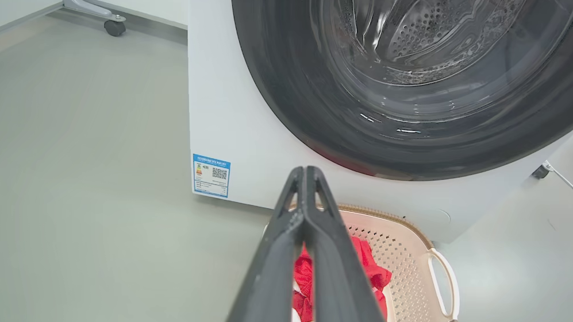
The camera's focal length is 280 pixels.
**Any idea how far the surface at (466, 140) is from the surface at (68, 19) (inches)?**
They're about 52.0 inches apart.

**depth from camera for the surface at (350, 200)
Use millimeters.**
544 millimeters, roughly.

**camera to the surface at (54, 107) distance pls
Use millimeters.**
Approximately 710 millimeters.

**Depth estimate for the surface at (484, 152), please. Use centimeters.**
It's about 39.8 centimeters away.

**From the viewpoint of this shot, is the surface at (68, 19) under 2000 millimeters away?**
yep

